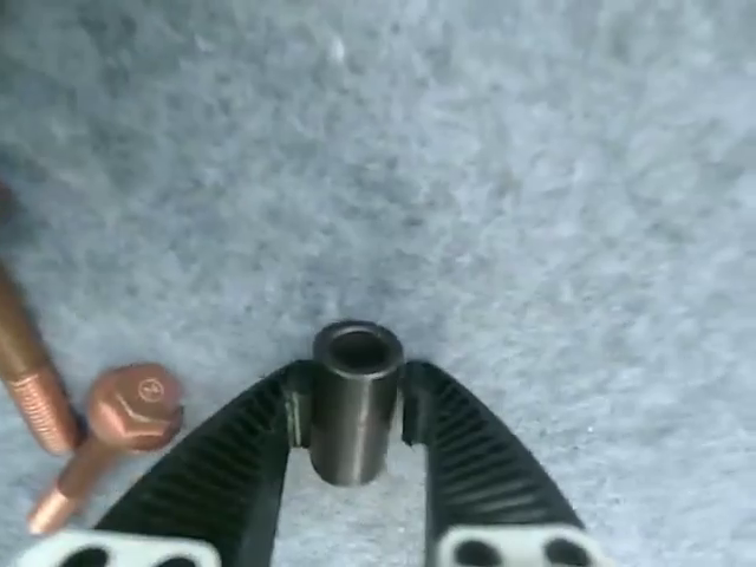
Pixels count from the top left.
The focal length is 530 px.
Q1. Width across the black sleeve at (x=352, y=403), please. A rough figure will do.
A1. 0.02 metres.

